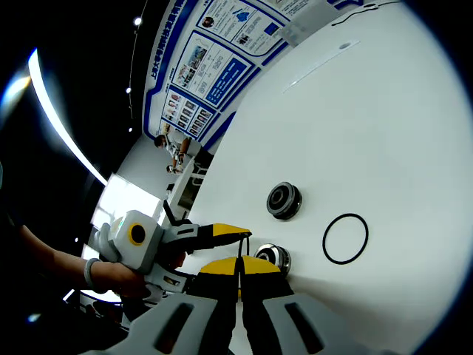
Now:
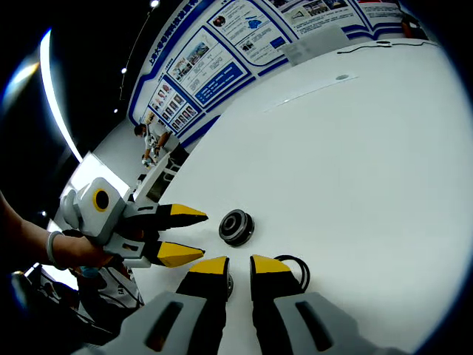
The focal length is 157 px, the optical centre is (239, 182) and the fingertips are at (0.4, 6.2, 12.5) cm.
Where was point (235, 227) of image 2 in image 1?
[283, 200]
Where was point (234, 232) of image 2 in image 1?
[283, 205]
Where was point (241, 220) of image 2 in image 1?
[288, 192]
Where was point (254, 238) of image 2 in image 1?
[303, 208]
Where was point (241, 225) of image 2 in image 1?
[289, 197]
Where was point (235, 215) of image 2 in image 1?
[282, 188]
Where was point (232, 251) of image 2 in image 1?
[283, 227]
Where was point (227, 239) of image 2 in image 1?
[276, 213]
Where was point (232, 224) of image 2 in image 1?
[280, 197]
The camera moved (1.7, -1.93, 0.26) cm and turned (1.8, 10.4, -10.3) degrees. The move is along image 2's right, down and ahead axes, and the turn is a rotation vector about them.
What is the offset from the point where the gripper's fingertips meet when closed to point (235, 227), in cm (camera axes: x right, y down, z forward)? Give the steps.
Same point in image 1: (283, 200)
Lens distortion: small
With the camera's turn undone = (283, 200) rotated by (-1.8, -10.4, 10.3) degrees = (250, 209)
Shift in y = 209 - 227 = -18 px
Pixels from centre = 209 - 182 = 27 px
Depth = (focal length * move down - pixels from centre * move ahead) / shift = (157 * (-1.93) - 27 * 0.26) / (-18) = (-303.01 - 7.02) / (-18) = -310.03 / (-18) = 17.2 cm
Right of the camera: about -0.5 cm
Down from the camera: about 5.1 cm
Offset = (right, down, depth) - fingertips = (-0.5, 5.1, 17.2) - (0.4, 6.2, 12.5) = (-0.9, -1.1, 4.7) cm
Would closing now pinch that exact spot? no
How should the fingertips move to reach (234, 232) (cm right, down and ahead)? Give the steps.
Same point in image 1: (283, 205)
Lens distortion: small
With the camera's turn undone = (283, 205) rotated by (-1.8, -10.4, 10.3) degrees = (249, 214)
Shift in y = 214 - 232 = -18 px
Pixels from centre = 214 - 182 = 32 px
Depth = (focal length * move down - pixels from centre * move ahead) / shift = (157 * (-1.93) - 32 * 0.26) / (-18) = (-303.01 - 8.32) / (-18) = -311.33 / (-18) = 17.3 cm
Right of the camera: about -0.6 cm
Down from the camera: about 5.7 cm
Offset = (right, down, depth) - fingertips = (-0.6, 5.7, 17.3) - (0.4, 6.2, 12.5) = (-1.0, -0.5, 4.8) cm
Would closing now pinch that exact spot? no
